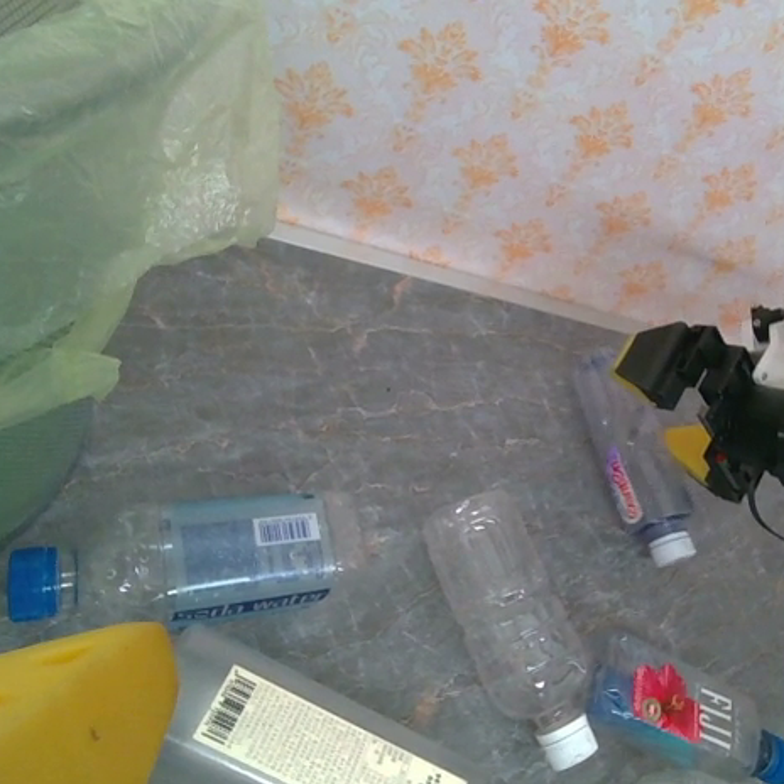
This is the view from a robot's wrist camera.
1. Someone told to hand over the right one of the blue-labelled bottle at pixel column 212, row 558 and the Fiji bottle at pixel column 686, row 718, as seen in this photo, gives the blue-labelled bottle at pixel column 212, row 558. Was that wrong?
Yes
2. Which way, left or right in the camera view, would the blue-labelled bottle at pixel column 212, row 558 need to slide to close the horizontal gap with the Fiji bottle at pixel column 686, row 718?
Right
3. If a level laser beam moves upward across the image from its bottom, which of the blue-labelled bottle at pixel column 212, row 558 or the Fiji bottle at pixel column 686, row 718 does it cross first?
The Fiji bottle
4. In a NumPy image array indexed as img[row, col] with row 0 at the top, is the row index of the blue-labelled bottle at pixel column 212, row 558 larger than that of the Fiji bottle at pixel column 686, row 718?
No
